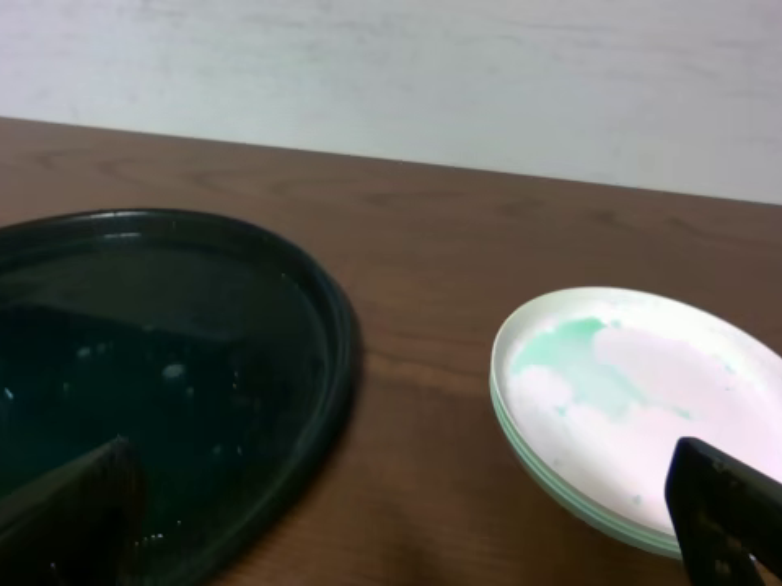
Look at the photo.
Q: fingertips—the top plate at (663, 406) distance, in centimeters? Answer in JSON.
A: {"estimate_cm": 27.3}
